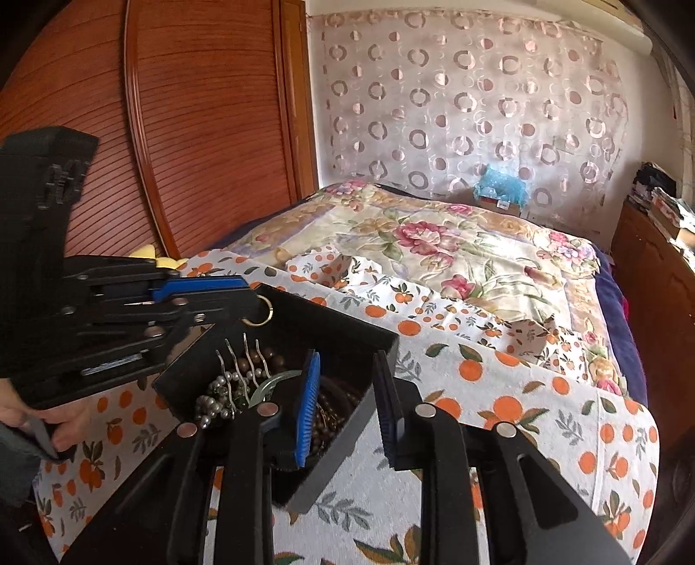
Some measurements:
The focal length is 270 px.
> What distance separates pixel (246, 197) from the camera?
40.2 inches
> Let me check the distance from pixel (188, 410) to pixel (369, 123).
81.9 inches
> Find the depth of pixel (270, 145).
40.6 inches
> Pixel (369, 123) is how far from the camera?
67.5 inches
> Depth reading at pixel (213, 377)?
7.7 inches
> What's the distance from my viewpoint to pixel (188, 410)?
6.7 inches
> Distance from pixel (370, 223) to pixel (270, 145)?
22.5 inches
